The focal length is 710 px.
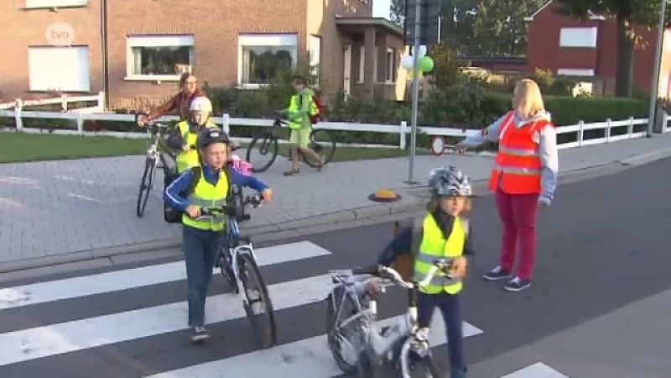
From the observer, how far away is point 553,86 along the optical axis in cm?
3219

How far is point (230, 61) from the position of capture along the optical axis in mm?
23891

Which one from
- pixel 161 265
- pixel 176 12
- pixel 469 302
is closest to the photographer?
pixel 469 302

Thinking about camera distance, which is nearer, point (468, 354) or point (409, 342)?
point (409, 342)

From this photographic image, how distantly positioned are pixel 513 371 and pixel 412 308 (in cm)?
123

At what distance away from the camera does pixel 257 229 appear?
8.60 metres

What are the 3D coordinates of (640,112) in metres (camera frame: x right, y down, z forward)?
(10.31, -2.57, 23.88)

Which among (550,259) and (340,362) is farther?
(550,259)

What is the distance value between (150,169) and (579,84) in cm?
2986

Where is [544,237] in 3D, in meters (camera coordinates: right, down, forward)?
(2.53, 0.58, 8.53)

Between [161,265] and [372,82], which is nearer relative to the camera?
[161,265]

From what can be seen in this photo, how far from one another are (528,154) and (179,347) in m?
3.41

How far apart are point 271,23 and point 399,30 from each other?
637cm

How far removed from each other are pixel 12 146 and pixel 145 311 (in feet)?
37.0

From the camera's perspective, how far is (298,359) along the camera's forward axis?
488 centimetres

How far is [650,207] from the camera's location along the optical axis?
34.5ft

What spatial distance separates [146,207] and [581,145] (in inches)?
500

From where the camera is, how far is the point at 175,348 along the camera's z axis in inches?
200

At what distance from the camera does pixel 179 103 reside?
330 inches

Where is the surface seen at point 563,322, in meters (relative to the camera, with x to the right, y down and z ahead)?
(1.83, 1.07, 5.67)

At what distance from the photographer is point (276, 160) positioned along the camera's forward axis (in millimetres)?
13797

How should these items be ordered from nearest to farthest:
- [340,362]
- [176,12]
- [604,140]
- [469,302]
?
1. [340,362]
2. [469,302]
3. [604,140]
4. [176,12]

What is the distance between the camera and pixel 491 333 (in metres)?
5.42
